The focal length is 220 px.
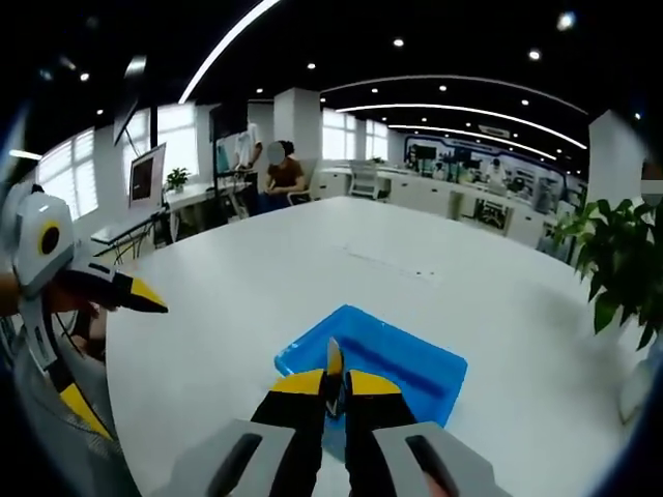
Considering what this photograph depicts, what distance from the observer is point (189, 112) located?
2.542 meters

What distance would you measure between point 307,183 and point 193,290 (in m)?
1.838

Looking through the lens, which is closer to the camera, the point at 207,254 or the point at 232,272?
the point at 232,272

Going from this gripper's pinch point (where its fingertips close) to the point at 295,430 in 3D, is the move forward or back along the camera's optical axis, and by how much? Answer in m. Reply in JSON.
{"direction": "back", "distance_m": 0.070}

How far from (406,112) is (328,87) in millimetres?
2194

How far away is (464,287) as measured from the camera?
0.395 m

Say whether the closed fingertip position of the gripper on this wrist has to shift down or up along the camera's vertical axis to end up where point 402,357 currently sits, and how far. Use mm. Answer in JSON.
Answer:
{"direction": "down", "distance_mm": 50}

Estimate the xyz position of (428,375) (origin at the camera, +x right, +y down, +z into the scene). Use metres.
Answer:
(0.108, 0.130, 0.210)

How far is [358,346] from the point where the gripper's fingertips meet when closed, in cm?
14.9

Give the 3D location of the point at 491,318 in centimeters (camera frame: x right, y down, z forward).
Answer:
(27.9, 10.0, 30.6)

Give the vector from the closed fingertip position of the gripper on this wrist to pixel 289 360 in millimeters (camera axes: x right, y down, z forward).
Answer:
(-50, 40, 79)

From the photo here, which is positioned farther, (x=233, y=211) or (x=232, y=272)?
(x=233, y=211)

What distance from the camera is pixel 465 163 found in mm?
3549

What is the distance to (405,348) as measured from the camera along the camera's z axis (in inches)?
8.90

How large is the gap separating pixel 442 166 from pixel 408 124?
161.0cm

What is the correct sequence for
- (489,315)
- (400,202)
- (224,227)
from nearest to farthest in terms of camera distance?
(489,315) < (224,227) < (400,202)

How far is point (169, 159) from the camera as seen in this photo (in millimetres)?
2651

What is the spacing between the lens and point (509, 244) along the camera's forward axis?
61.9 centimetres

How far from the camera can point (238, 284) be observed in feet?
1.311

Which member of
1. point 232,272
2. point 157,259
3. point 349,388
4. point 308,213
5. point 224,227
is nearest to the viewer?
point 349,388

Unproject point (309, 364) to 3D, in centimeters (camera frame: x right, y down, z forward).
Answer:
(-2.9, 12.0, 23.4)

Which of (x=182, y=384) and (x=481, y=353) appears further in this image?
(x=481, y=353)

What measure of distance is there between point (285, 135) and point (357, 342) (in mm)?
4129

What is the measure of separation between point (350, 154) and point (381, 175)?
2.704 meters

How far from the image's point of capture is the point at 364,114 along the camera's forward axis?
451.4cm

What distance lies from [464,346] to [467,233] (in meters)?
0.575

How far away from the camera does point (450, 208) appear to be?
218.2 centimetres
